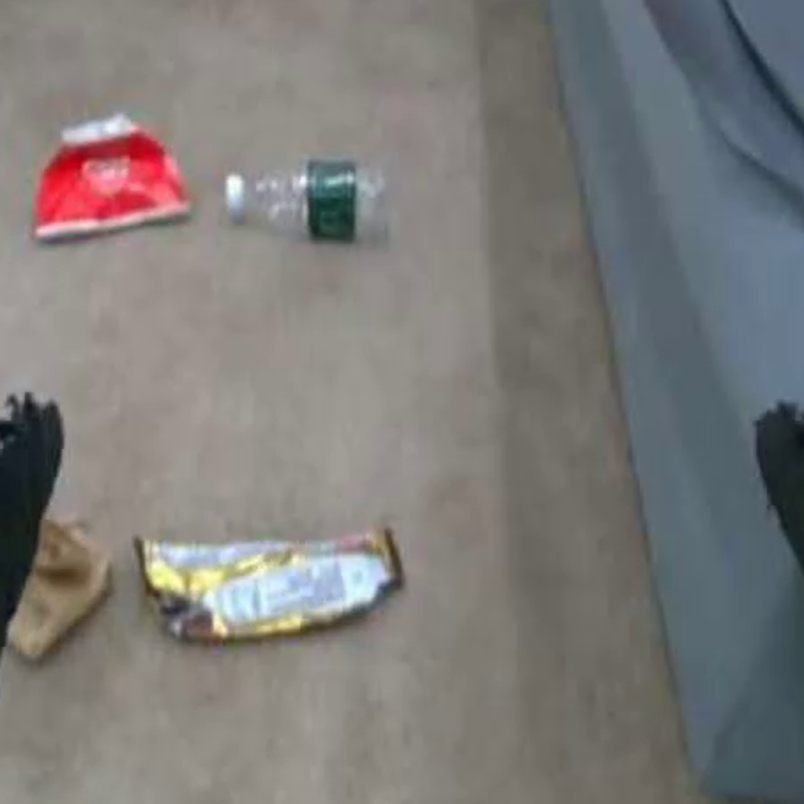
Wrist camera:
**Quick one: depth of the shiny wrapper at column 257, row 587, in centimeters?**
64.8 cm

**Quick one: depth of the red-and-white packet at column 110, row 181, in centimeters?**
94.6 cm

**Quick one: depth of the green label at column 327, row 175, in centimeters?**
94.5 cm

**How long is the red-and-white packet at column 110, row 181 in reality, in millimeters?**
150 mm

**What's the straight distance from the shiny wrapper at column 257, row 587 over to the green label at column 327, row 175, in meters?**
0.425 m

